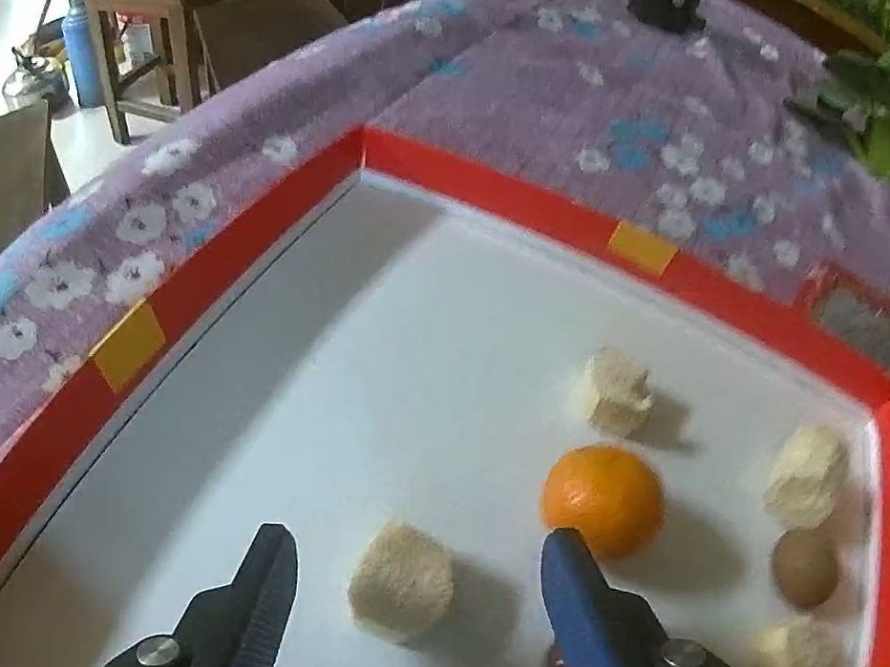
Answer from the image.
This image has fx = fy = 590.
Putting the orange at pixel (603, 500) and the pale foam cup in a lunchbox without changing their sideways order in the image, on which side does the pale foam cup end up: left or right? left
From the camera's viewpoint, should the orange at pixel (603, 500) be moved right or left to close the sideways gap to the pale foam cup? left
